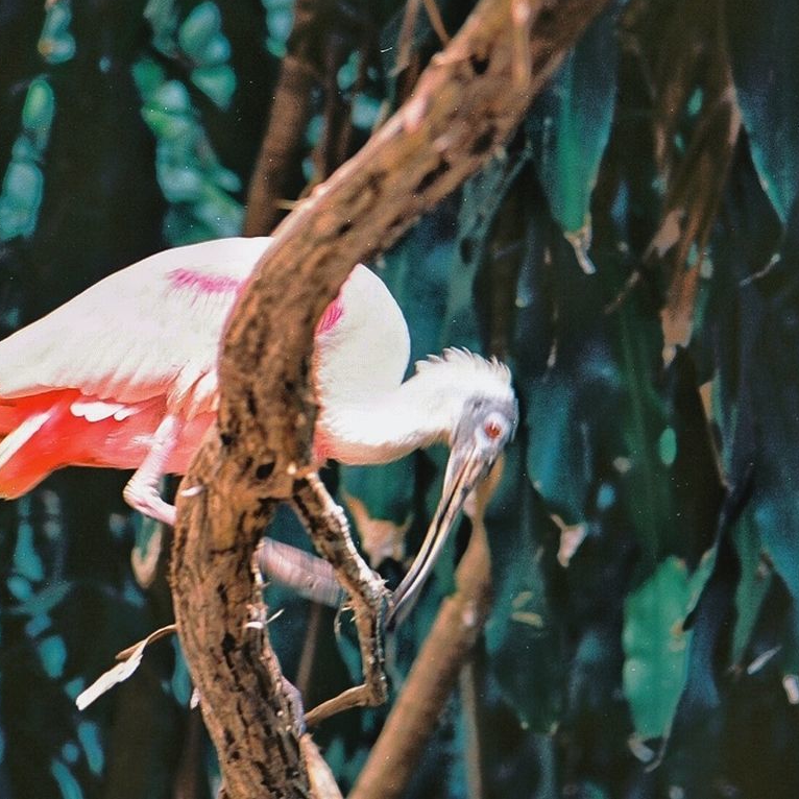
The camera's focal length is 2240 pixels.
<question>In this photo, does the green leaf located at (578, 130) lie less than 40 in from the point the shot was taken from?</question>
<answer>nope</answer>
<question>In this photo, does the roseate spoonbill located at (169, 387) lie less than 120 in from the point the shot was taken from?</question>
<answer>yep</answer>
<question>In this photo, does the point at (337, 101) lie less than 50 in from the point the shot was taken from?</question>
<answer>nope</answer>
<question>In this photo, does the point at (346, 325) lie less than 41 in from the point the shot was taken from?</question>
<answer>nope</answer>
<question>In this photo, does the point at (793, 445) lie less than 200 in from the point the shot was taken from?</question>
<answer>yep</answer>
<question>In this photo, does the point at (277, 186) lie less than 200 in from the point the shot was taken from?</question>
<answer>yep</answer>
